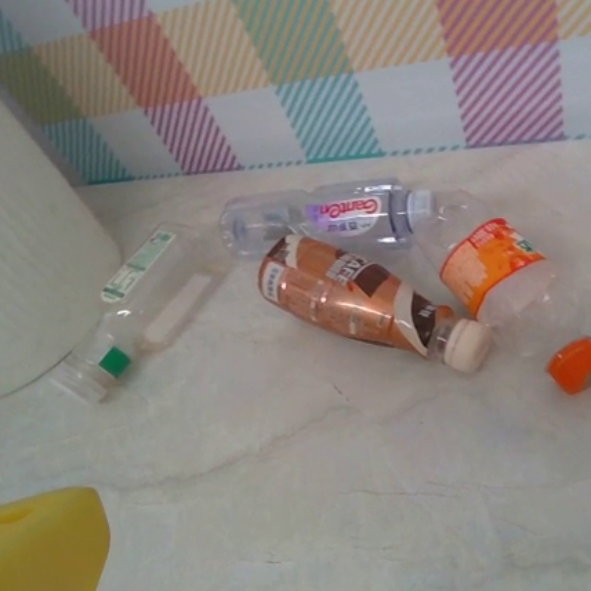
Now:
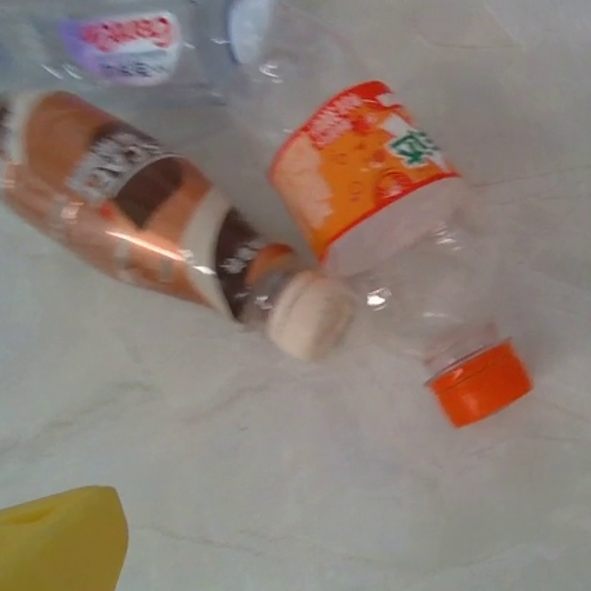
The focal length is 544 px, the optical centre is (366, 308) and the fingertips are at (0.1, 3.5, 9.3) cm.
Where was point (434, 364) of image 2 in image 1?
[546, 359]
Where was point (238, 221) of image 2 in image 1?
[420, 297]
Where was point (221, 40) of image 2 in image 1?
[402, 212]
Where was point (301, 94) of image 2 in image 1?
[461, 226]
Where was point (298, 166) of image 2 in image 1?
[464, 258]
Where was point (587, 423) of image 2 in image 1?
out of view
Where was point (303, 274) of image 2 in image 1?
[462, 321]
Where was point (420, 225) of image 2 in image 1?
[534, 282]
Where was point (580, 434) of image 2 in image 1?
out of view
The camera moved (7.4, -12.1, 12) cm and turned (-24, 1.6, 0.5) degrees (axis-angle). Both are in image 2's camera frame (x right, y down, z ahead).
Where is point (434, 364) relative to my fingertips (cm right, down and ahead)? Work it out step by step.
In image 1: (546, 359)
Lens distortion: small
Corrected for the turn = (546, 359) rotated by (24, -1.6, -0.5) degrees = (537, 123)
Shift in y = 123 - 364 = -241 px
Pixels from centre = 123 - 308 = -185 px
Depth = (focal length * move down - pixels from centre * move ahead) / shift = (544 * (-12.1) - (-185) * 12) / (-241) = (-6582.4 - (-2220)) / (-241) = -4362.4 / (-241) = 18.1 cm
Right of the camera = (x - centre x) * depth / focal length = (434 - 366) * 18.1 / 544 = 2.3 cm
Down from the camera = (y - centre y) * depth / focal length = (364 - 308) * 18.1 / 544 = 1.9 cm
Offset = (right, down, depth) - fingertips = (2.3, 1.9, 18.1) - (0.1, 3.5, 9.3) = (2.2, -1.6, 8.8) cm
Would the fingertips close on that exact spot? no
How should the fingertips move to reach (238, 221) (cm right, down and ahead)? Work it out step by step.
In image 1: (420, 297)
Lens distortion: small
Corrected for the turn = (420, 297) rotated by (24, -1.6, -0.5) degrees = (408, 52)
Shift in x = 408 - 238 = 170 px
Pixels from centre = 408 - 366 = 42 px
Depth = (focal length * move right - pixels from centre * move ahead) / shift = (544 * 7.4 - 42 * 12) / 170 = (4025.6 - 504) / 170 = 3521.6 / 170 = 20.7 cm
Right of the camera = (x - centre x) * depth / focal length = (238 - 366) * 20.7 / 544 = -4.9 cm
Down from the camera = (y - centre y) * depth / focal length = (221 - 308) * 20.7 / 544 = -3.3 cm
Offset = (right, down, depth) - fingertips = (-4.9, -3.3, 20.7) - (0.1, 3.5, 9.3) = (-5.0, -6.8, 11.4) cm
Would the fingertips close on that exact spot? no
